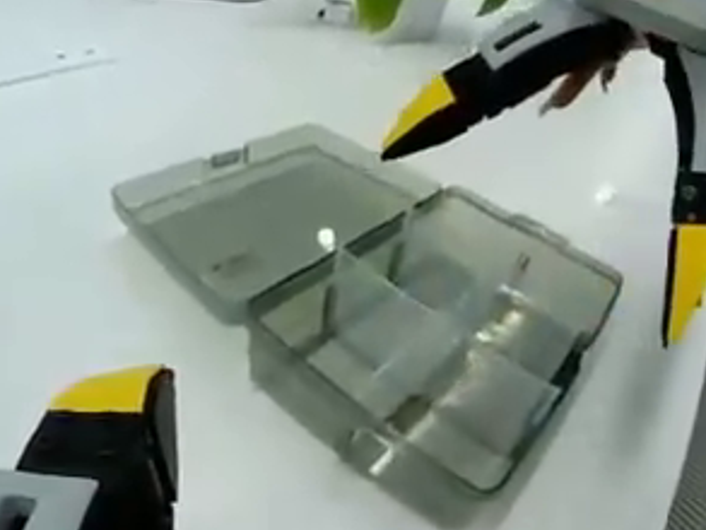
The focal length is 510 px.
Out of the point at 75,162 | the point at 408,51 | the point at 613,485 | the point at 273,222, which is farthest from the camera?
the point at 408,51

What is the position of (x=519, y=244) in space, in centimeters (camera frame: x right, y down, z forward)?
(9.3, -1.0, 27.7)

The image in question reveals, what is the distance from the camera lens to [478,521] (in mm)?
185

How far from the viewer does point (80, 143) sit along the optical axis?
33.1cm

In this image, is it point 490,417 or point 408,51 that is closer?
point 490,417

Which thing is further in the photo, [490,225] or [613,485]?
[490,225]

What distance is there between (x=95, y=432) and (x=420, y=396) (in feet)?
0.555

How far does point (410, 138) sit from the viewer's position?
0.792ft

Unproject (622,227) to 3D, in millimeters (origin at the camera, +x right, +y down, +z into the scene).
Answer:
(222, -24, 379)

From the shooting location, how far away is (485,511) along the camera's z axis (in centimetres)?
18.8

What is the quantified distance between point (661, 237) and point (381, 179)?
25.1 cm

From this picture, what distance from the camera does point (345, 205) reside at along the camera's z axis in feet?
0.966

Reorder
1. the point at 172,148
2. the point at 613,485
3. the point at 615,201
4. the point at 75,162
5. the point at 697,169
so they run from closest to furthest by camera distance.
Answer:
the point at 697,169, the point at 613,485, the point at 75,162, the point at 172,148, the point at 615,201

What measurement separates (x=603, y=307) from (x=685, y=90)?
113 mm

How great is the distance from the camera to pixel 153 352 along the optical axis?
22.2 centimetres

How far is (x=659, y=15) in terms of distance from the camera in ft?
0.525

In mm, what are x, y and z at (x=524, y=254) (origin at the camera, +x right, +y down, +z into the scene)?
(96, -4, 277)

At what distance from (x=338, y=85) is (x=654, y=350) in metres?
0.387

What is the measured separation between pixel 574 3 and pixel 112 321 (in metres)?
0.271

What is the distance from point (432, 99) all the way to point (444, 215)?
3.17 inches

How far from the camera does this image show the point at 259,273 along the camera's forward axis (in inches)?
9.24

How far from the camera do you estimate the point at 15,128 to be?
1.068ft

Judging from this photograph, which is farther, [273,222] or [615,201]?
[615,201]
